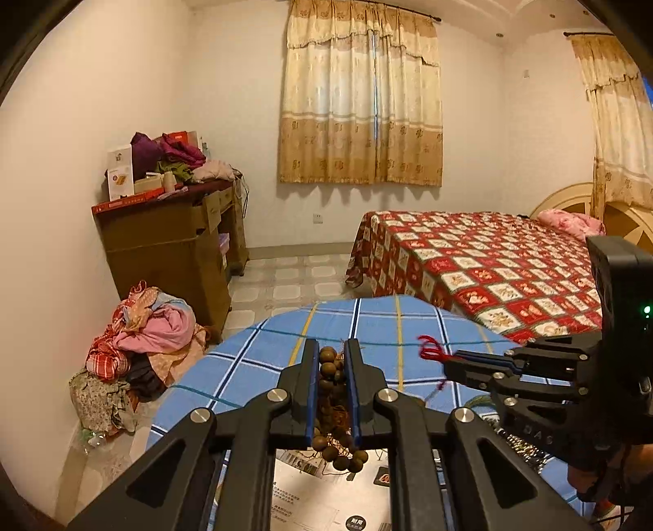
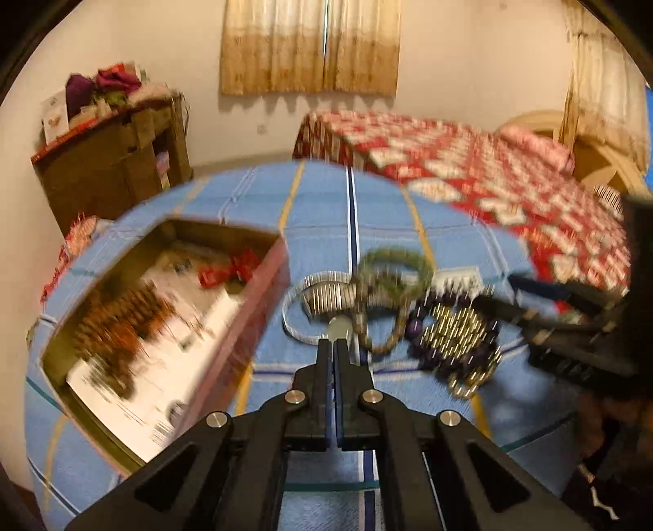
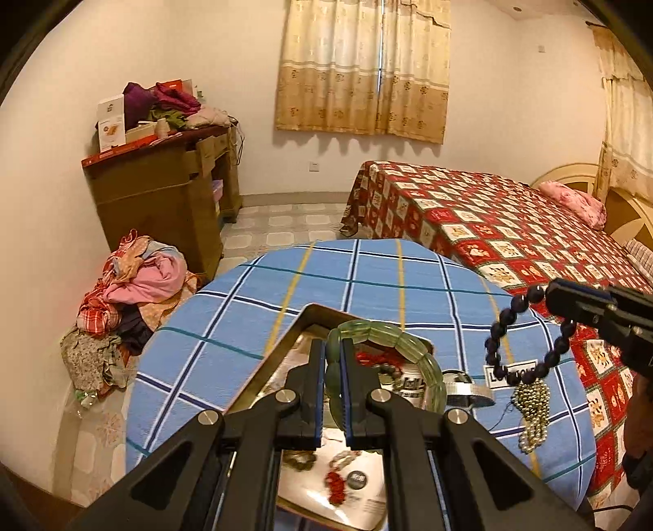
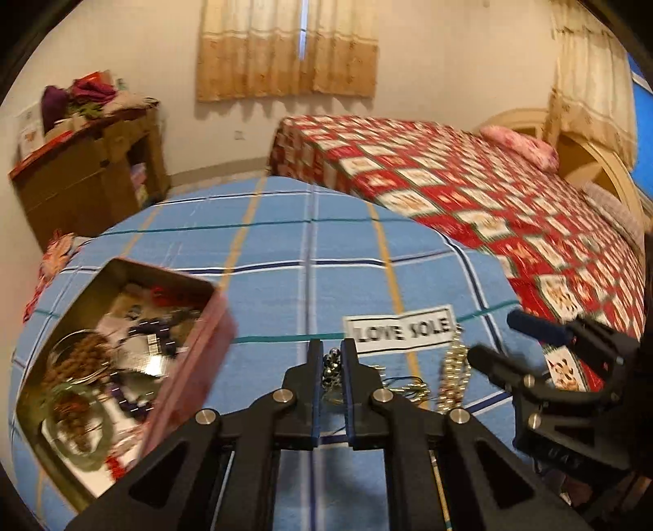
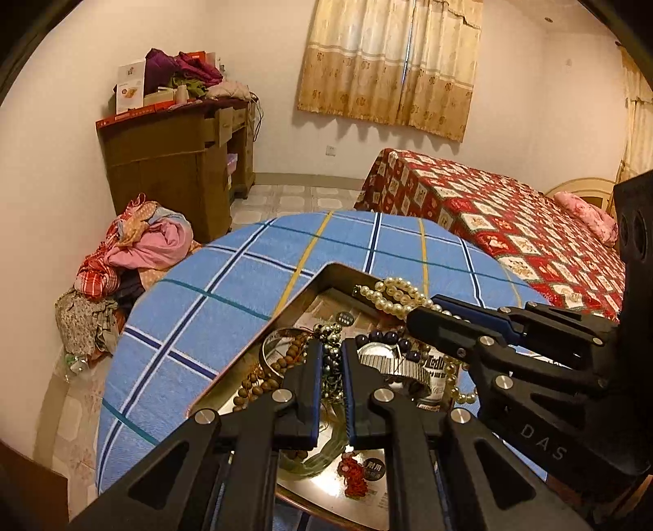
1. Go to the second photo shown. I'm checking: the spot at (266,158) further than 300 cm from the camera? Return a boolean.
false
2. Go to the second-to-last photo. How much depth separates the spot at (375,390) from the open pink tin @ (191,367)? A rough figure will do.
about 4 cm
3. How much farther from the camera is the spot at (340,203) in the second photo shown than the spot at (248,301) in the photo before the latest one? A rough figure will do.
10 cm
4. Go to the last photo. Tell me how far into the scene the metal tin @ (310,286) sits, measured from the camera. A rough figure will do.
about 23 cm
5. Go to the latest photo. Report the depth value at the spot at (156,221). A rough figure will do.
about 88 cm
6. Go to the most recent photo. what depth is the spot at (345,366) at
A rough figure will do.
about 10 cm
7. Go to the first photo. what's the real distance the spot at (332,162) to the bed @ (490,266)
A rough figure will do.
about 164 cm
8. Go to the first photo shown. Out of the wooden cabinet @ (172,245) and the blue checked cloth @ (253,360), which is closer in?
the blue checked cloth
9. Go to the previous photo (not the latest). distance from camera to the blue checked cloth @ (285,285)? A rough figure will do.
about 22 cm
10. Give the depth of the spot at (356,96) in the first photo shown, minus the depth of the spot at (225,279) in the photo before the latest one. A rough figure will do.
146 cm
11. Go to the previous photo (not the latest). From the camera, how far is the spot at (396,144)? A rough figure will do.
about 71 cm
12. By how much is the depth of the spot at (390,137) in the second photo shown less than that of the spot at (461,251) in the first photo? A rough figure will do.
13 cm
